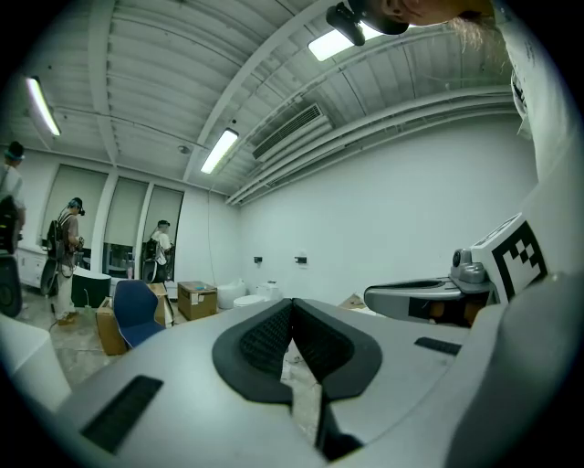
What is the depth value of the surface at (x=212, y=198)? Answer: Around 343.4 cm.
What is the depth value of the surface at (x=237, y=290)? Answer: Around 274.8 cm.
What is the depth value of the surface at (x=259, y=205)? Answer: Around 332.0 cm.
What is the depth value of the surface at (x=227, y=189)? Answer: Around 357.3 cm.
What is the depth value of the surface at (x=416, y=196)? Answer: Around 128.1 cm.
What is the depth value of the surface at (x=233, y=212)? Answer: Around 382.4 cm.
